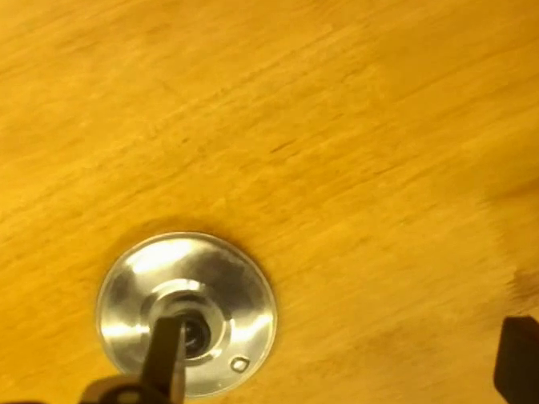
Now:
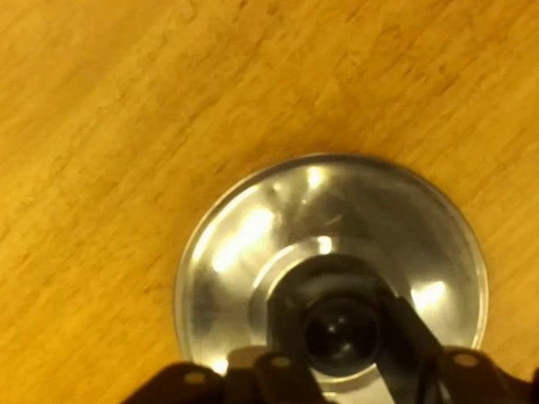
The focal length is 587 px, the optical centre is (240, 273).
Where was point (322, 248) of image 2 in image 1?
[192, 286]
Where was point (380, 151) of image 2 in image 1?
[239, 243]
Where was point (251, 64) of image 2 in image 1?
[180, 174]
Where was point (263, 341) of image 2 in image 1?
[141, 329]
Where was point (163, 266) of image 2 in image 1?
[95, 269]
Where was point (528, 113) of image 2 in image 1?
[321, 248]
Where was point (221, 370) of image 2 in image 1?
[112, 338]
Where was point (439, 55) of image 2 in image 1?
[283, 204]
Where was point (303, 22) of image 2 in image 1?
[215, 162]
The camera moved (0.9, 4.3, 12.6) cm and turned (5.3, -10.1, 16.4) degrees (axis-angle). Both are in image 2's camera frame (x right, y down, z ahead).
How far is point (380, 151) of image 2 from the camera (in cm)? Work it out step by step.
Match in image 1: (239, 243)
Lens distortion: small
Corrected for the turn = (239, 243) rotated by (-5.3, 10.1, -16.4) degrees = (341, 283)
Disparity in y = 283 − 151 = 132 px
Pixels from centre = 283 − 273 = 10 px
Depth = (focal length × move down − pixels from centre × move ahead) ÷ disparity = (587 × 4.3 − 10 × 12.6) ÷ 132 = (2524.1 − 126) ÷ 132 = 2398.1 ÷ 132 = 18.2 cm
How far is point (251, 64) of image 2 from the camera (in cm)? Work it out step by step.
Match in image 1: (180, 174)
Lens distortion: small
Corrected for the turn = (180, 174) rotated by (-5.3, 10.1, -16.4) degrees = (265, 235)
Disparity in y = 235 − 64 = 171 px
Pixels from centre = 235 − 273 = -38 px
Depth = (focal length × move down − pixels from centre × move ahead) ÷ disparity = (587 × 4.3 − (-38) × 12.6) ÷ 171 = (2524.1 − (-478.8)) ÷ 171 = 3002.9 ÷ 171 = 17.6 cm
